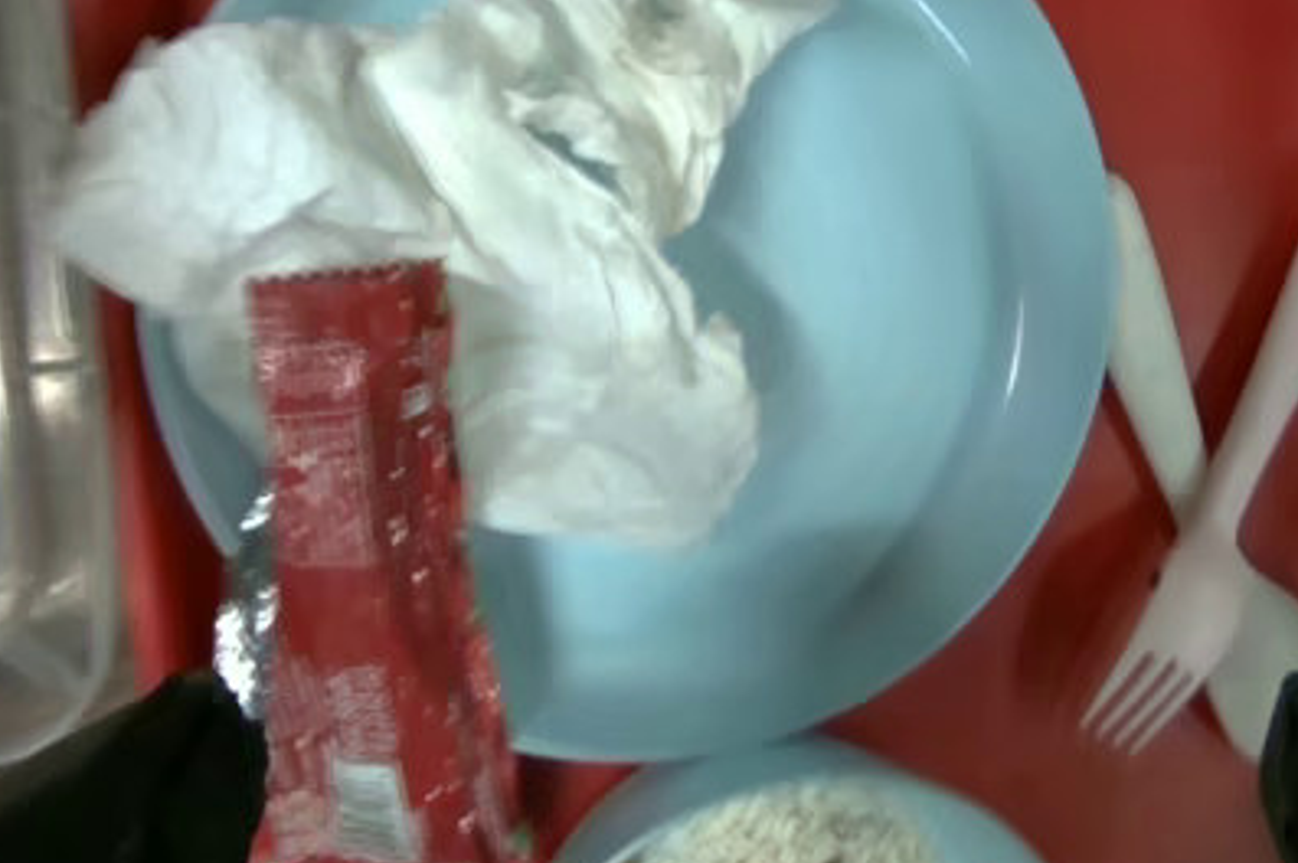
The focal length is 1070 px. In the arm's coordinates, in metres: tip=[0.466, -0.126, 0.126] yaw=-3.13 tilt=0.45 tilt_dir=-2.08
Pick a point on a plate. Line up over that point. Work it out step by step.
Plate: pixel (858, 253)
Going straight down, the gripper lands at: (631, 499)
Offset right in the image: about 0.051 m
Offset up in the image: about 0.045 m
Image right, in the arm's axes = (cos(yaw), sin(yaw)) = (cos(-3.13), sin(-3.13)) = (-1.000, -0.012)
Image up, in the arm's axes = (-sin(yaw), cos(yaw)) = (0.012, -1.000)
Move = offset right * image right + offset up * image up = 0.051 * (-1.000, -0.012) + 0.045 * (0.012, -1.000) = (-0.050, -0.046) m
Goal = tip + move = (0.466, -0.126) + (-0.050, -0.046) = (0.416, -0.172) m
Length of the move = sqrt((-0.050)^2 + (-0.046)^2) = 0.068 m
Lined up before moving (within 0.02 m)? 0.068 >= 0.02, so no
